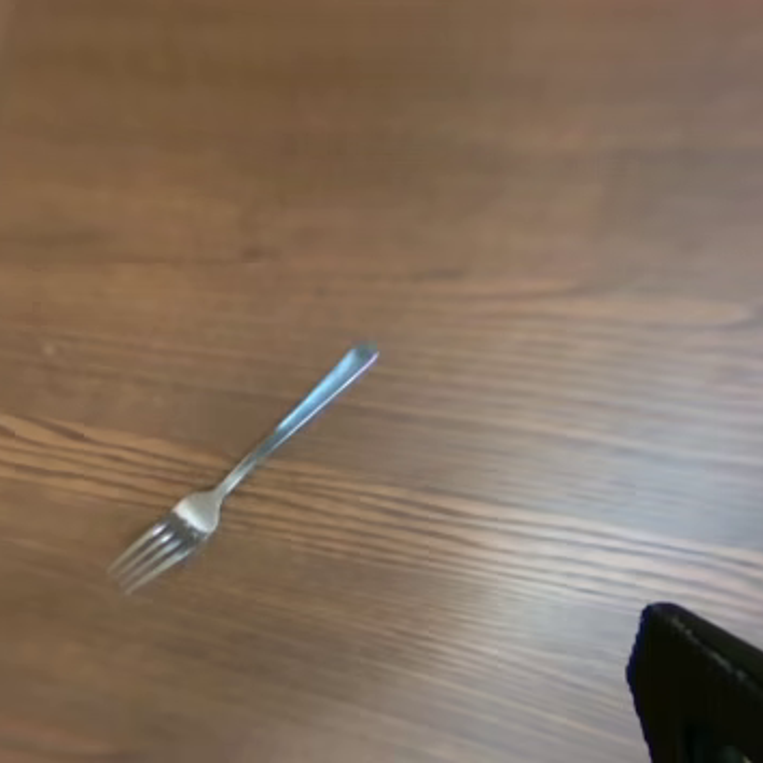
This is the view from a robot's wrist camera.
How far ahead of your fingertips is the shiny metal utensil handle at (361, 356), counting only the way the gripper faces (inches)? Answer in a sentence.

The fingertips would draw level with the shiny metal utensil handle at (361, 356) after a forward move of 11.0 in.

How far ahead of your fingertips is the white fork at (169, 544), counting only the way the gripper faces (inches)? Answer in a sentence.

The fingertips would draw level with the white fork at (169, 544) after a forward move of 9.2 in.

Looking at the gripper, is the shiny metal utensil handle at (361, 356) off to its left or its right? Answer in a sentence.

To bring the tool in line with the shiny metal utensil handle at (361, 356), nudge it right.

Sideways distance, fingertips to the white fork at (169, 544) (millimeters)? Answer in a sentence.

Compared with the fingertips, the white fork at (169, 544) sits off to the side by 68 mm left.

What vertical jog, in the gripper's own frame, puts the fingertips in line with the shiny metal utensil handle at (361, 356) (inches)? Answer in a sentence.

The TCP, moving up or down in gripper coordinates to center on the shiny metal utensil handle at (361, 356), needs to go 3.4 in down.

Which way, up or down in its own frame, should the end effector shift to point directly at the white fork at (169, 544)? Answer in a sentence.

To aim directly at the white fork at (169, 544), the end effector must shift, in its own frame, down.

